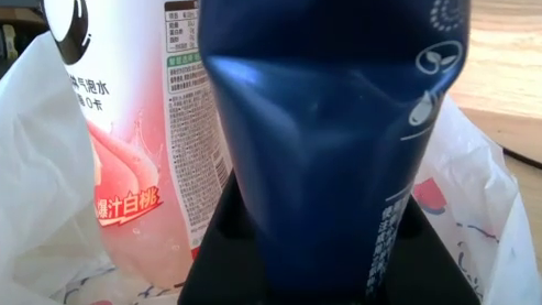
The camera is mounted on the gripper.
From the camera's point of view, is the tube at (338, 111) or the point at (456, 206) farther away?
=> the point at (456, 206)
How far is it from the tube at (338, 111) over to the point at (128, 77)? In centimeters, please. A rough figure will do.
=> 10 centimeters
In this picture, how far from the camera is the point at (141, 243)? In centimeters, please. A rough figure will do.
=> 17 centimeters
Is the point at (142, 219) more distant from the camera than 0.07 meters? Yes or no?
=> yes
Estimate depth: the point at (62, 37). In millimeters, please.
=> 129 millimeters
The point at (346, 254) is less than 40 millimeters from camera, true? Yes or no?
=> no
